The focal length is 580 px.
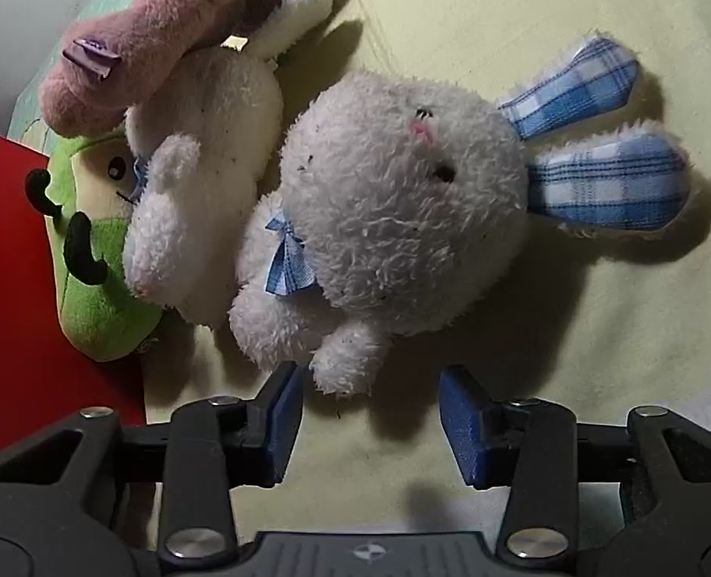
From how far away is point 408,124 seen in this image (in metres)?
0.150

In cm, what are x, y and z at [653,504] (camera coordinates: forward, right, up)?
(6.3, 3.7, -2.8)

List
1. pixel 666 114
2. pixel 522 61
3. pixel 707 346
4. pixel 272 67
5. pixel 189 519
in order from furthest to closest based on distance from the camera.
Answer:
pixel 272 67 > pixel 522 61 > pixel 666 114 > pixel 707 346 > pixel 189 519

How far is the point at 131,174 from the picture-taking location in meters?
0.273

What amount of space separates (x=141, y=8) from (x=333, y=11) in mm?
112

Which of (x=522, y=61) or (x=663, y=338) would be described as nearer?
(x=663, y=338)

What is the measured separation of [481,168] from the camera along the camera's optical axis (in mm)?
153

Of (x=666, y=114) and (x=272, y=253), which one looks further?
(x=272, y=253)

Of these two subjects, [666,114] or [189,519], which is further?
[666,114]

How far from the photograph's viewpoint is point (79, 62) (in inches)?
7.61

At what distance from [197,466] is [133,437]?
0.069ft

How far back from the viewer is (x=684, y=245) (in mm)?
152

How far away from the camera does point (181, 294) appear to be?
234 mm

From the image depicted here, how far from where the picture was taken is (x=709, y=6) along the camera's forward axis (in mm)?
156

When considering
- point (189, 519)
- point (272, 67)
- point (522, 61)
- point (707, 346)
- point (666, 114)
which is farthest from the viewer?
point (272, 67)

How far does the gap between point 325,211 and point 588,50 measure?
9.8 cm

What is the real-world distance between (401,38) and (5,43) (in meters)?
0.641

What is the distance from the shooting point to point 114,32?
7.74 inches

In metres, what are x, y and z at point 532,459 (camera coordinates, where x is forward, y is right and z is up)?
(0.078, 0.025, -0.025)

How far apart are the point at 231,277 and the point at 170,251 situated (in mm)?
36

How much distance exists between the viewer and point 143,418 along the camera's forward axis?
298mm

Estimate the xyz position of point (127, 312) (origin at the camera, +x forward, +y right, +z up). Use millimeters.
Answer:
(261, -107, -13)

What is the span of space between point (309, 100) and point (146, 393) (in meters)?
0.180
